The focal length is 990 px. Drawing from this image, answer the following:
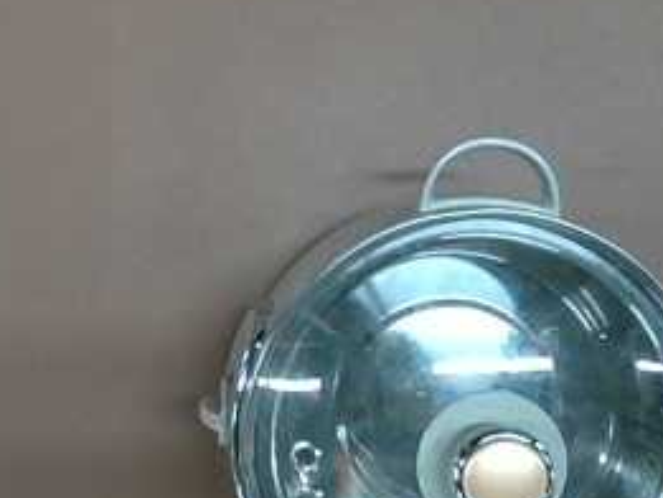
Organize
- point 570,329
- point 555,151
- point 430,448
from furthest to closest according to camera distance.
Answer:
point 555,151 → point 570,329 → point 430,448

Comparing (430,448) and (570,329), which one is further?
(570,329)

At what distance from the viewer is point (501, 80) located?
62.2 centimetres

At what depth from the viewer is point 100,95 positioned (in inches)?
23.98

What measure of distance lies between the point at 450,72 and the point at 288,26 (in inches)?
4.14

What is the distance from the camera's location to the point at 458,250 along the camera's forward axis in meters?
0.532

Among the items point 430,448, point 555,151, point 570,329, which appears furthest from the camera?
point 555,151

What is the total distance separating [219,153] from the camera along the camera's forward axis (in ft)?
2.016

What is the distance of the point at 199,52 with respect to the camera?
0.611 m

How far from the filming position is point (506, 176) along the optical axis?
62.3cm

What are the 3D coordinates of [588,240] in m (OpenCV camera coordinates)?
(0.124, -0.004, 0.490)

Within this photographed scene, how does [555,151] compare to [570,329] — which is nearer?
[570,329]

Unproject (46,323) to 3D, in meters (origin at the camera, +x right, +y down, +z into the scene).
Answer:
(-0.181, 0.048, 0.613)

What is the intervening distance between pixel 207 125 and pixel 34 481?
0.828 ft

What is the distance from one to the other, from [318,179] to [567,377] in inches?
7.50

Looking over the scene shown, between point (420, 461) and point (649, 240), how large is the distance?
0.818 feet

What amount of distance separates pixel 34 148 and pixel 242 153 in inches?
5.17

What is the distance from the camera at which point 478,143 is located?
579 mm

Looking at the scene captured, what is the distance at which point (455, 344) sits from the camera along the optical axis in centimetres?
59.3

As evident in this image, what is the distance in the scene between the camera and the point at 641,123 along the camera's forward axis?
24.68 inches

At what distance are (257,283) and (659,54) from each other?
0.288 metres

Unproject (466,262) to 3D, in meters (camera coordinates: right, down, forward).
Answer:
(0.077, 0.008, 0.574)
